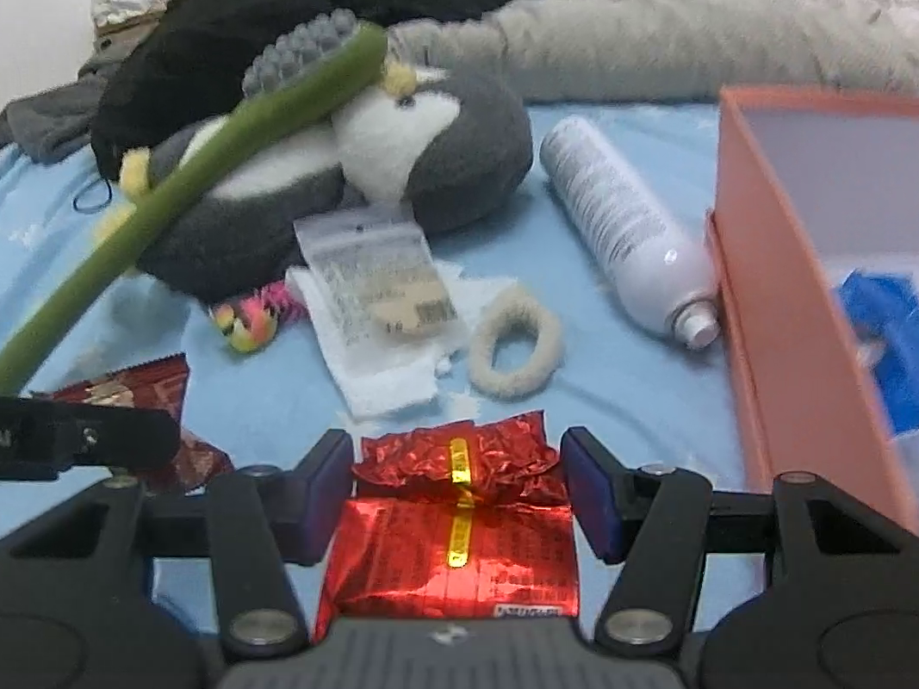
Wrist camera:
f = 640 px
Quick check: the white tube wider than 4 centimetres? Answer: Yes.
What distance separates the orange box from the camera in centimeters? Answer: 35.2
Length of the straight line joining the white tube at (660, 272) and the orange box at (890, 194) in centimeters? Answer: 18.9
